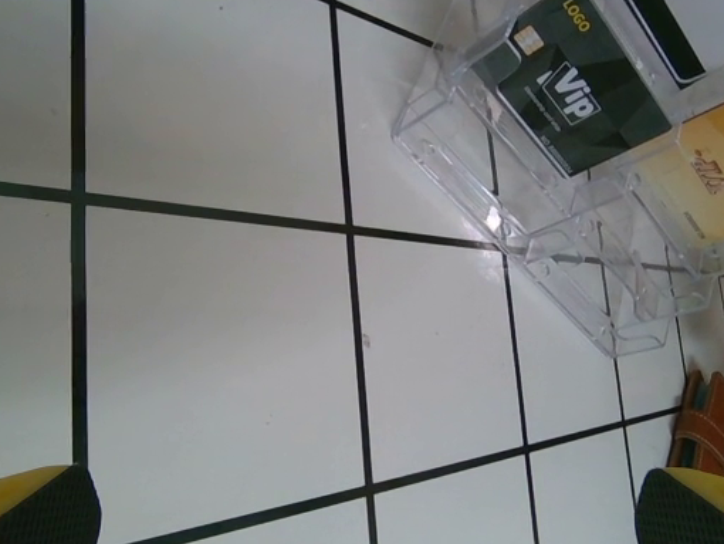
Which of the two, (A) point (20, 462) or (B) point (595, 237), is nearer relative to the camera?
(A) point (20, 462)

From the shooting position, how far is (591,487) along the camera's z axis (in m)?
0.301

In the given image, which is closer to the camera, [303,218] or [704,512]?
[704,512]

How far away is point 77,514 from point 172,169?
0.120m

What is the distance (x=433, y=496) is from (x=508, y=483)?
5.0 cm

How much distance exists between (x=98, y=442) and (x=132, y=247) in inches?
2.25

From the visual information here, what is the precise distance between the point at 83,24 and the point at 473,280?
0.187 metres

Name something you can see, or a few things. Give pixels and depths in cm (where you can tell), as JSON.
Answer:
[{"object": "credit cards", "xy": [569, 93], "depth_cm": 25.4}, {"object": "clear box", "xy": [591, 286]}]

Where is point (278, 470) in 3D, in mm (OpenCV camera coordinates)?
(-28, 67, 187)

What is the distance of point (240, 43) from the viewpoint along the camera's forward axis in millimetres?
208

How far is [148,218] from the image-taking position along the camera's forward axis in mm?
174

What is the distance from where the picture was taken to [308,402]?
199 millimetres

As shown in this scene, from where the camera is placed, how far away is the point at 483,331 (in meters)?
0.267

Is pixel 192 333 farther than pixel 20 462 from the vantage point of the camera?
Yes

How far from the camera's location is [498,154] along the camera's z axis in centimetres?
29.7

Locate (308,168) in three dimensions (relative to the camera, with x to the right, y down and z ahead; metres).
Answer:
(-0.021, -0.040, 0.218)

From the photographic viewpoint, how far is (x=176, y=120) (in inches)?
7.34

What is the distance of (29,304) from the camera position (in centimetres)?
14.9
